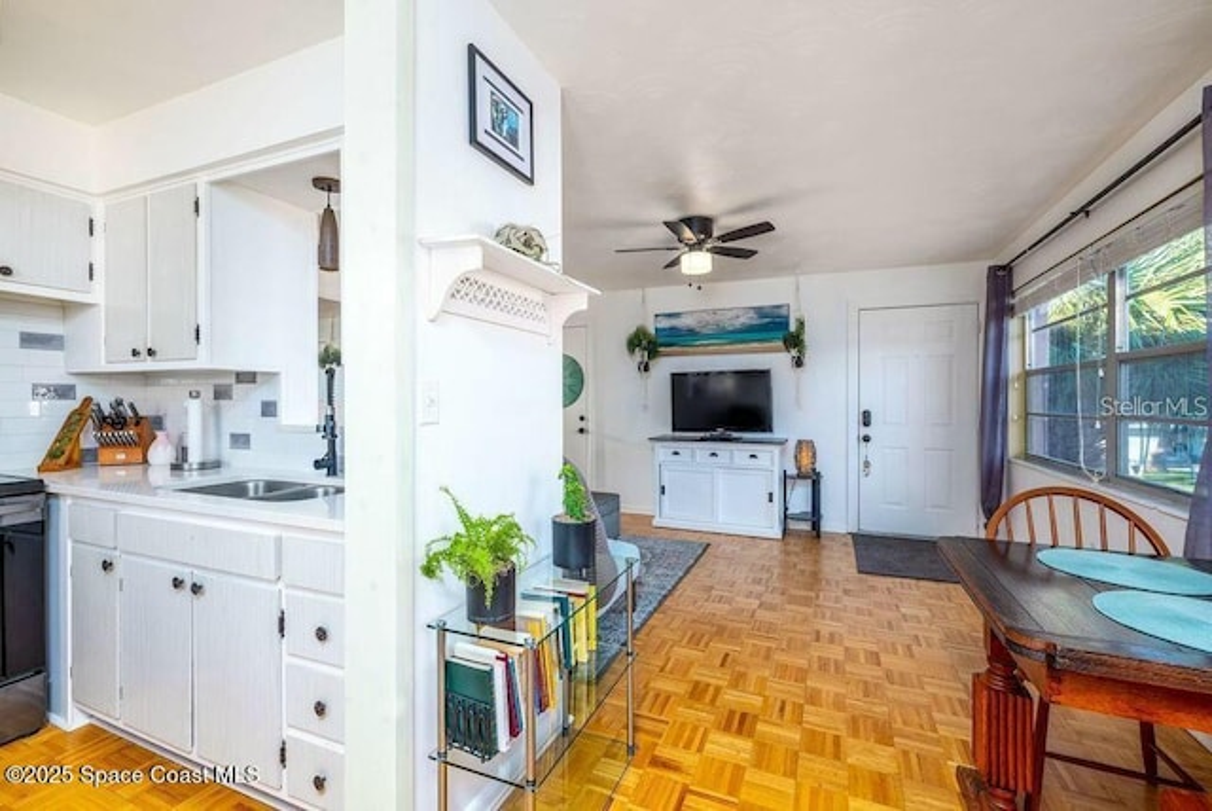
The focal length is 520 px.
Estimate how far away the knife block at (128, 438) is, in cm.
237.3
